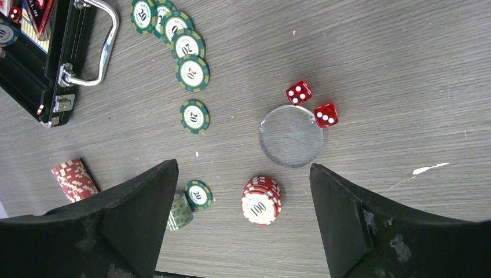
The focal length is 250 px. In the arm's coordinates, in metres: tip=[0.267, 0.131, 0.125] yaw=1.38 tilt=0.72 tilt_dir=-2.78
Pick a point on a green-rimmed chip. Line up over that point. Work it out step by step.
Green-rimmed chip: at (191, 66)
Spot straight below the gripper: (290, 128)
Offset right in the image ≈ -0.108 m
Offset up in the image ≈ 0.058 m
Image right, in the arm's axes = (cos(yaw), sin(yaw)) = (cos(1.38), sin(1.38)) = (0.190, 0.982)
Image up, in the arm's axes = (-sin(yaw), cos(yaw)) = (-0.982, 0.190)
Move = offset right × image right + offset up × image up = -0.108 × (0.190, 0.982) + 0.058 × (-0.982, 0.190) = (-0.077, -0.095) m
New position = tip + move = (0.267, 0.131) + (-0.077, -0.095) = (0.190, 0.036) m
Distance to move = √((-0.077)² + (-0.095)²) = 0.122 m
Lined up already (within 0.02 m)? 0.122 ≥ 0.02, so no
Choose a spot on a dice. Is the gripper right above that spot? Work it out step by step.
Dice: at (299, 94)
Spot straight below the gripper: (290, 128)
Offset right in the image ≈ 0.009 m
Offset up in the image ≈ 0.035 m
Image right, in the arm's axes = (cos(yaw), sin(yaw)) = (cos(1.38), sin(1.38)) = (0.190, 0.982)
Image up, in the arm's axes = (-sin(yaw), cos(yaw)) = (-0.982, 0.190)
Move = offset right × image right + offset up × image up = 0.009 × (0.190, 0.982) + 0.035 × (-0.982, 0.190) = (-0.033, 0.015) m
New position = tip + move = (0.267, 0.131) + (-0.033, 0.015) = (0.234, 0.146) m
Distance to move = √((-0.033)² + 0.015²) = 0.036 m
Lined up (within 0.02 m)? 0.036 ≥ 0.02, so no
